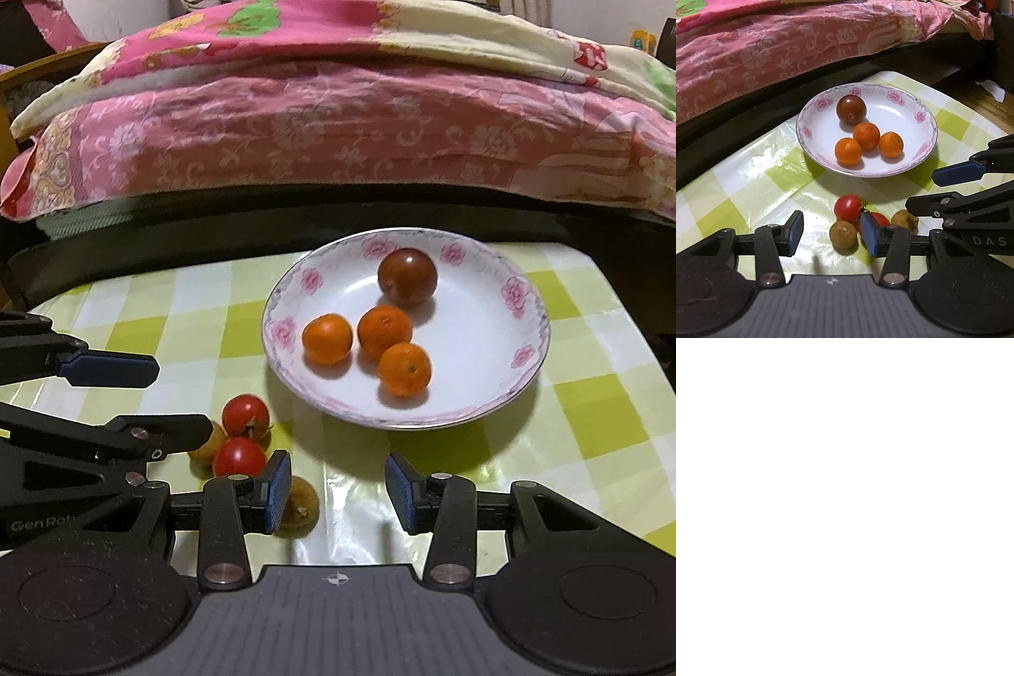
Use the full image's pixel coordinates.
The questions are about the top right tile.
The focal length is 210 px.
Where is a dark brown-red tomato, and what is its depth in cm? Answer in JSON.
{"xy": [851, 109], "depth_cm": 27.3}
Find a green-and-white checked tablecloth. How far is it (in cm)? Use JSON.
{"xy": [739, 180], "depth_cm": 25.2}
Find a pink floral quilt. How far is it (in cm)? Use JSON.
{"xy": [745, 42], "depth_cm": 23.1}
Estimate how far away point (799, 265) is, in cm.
18.4
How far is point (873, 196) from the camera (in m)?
0.230
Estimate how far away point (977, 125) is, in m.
0.285
